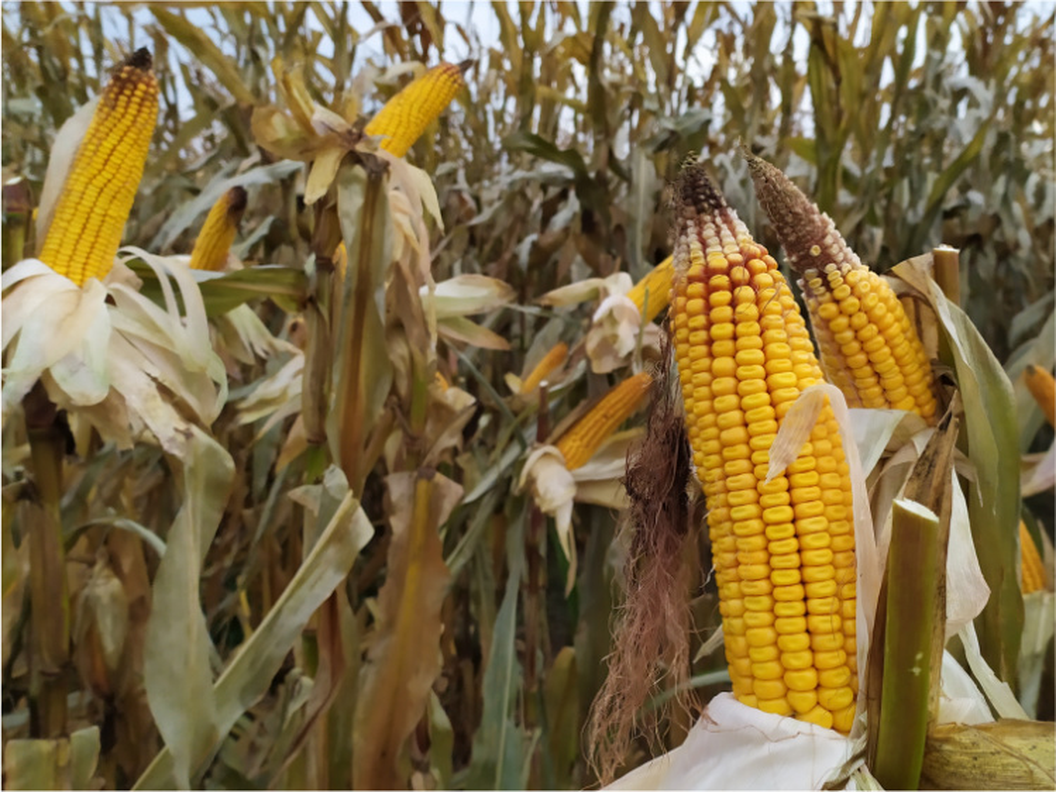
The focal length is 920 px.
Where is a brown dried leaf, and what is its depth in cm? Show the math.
Location: (403, 627)
Edge pixels: (378, 788), (429, 475)
Size in pixels = √((429 - 378)² + (788 - 475)²) = 317 px
Actual size ≈ 25.6 cm
Depth = focal length × actual size / size in pixels = 920 × 25.6 / 317 = 74.3 cm
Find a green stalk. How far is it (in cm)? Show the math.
Location: (47, 571)
Edge pixels: (38, 382), (50, 737)
Size in pixels = √((50 - 38)² + (737 - 382)²) = 355 px
Actual size ≈ 28.6 cm
Depth = focal length × actual size / size in pixels = 920 × 28.6 / 355 = 74.1 cm
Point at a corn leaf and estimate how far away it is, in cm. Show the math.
Location: (183, 615)
Edge pixels: (175, 781), (200, 431)
Size in pixels = √((200 - 175)² + (781 - 431)²) = 351 px
Actual size ≈ 25.9 cm
Depth = focal length × actual size / size in pixels = 920 × 25.9 / 351 = 67.9 cm
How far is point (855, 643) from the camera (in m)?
0.453
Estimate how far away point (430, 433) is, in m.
0.790
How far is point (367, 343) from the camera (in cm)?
72.5
